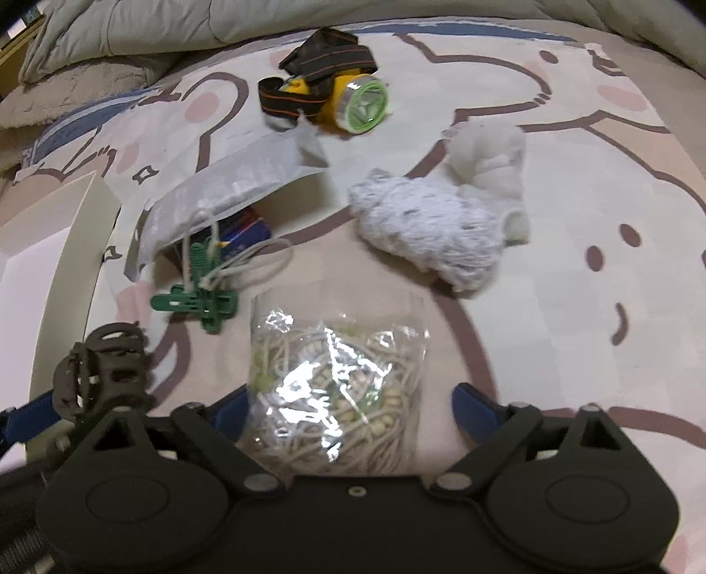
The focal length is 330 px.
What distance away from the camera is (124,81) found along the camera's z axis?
0.348m

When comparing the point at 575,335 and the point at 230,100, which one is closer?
the point at 575,335

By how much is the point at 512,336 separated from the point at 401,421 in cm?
7.8

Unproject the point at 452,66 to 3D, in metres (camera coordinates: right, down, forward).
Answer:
(0.089, -0.234, 0.248)

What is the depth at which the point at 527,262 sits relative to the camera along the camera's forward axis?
0.557ft

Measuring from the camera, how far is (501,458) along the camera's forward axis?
62 millimetres

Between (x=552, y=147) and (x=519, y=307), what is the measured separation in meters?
0.147

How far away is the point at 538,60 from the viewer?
245 millimetres

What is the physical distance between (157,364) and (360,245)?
0.473 ft

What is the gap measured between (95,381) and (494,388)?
8.37 inches

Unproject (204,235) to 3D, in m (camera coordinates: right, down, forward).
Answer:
(-0.091, -0.042, 0.174)

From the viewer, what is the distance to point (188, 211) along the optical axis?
17.0 centimetres

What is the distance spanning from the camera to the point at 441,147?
21.5 centimetres

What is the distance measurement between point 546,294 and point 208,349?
0.192 m

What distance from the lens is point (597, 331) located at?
0.147m

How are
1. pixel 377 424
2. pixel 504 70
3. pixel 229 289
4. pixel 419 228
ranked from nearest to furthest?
pixel 377 424 < pixel 419 228 < pixel 229 289 < pixel 504 70

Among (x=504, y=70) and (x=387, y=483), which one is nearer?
(x=387, y=483)

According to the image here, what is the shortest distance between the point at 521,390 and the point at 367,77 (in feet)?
0.761

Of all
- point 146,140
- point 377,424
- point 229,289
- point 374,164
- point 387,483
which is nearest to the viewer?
point 387,483

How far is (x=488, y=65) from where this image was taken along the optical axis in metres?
0.246

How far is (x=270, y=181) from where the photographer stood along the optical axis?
0.572 feet

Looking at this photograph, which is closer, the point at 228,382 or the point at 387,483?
the point at 387,483

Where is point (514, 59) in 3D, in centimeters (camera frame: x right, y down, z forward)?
(16.4, -26.4, 24.8)
